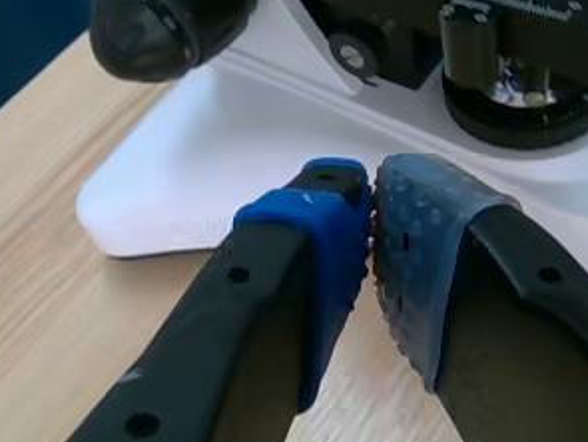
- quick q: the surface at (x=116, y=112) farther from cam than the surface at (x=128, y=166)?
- Yes
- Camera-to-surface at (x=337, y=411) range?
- Approx. 12.8 inches
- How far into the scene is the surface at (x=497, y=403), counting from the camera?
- Approx. 4.0 inches
